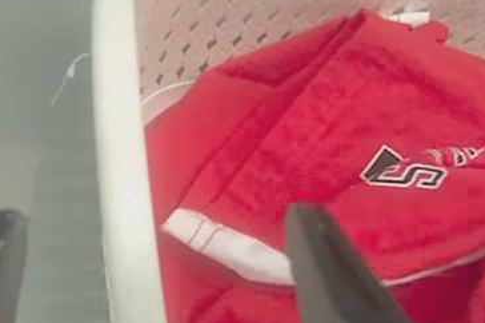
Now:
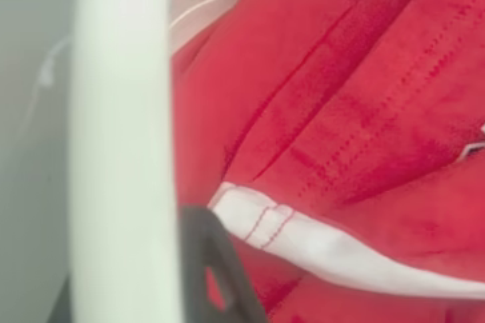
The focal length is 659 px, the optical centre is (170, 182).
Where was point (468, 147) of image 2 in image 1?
moved
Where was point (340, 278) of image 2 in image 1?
moved
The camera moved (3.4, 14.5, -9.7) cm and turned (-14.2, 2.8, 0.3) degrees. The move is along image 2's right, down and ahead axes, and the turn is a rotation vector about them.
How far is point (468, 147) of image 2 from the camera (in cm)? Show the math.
Same point in image 1: it moved, so can't triangulate
Estimated depth ~ 19.1 cm
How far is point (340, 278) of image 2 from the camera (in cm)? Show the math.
Same point in image 1: it moved, so can't triangulate
Estimated depth ~ 17.2 cm
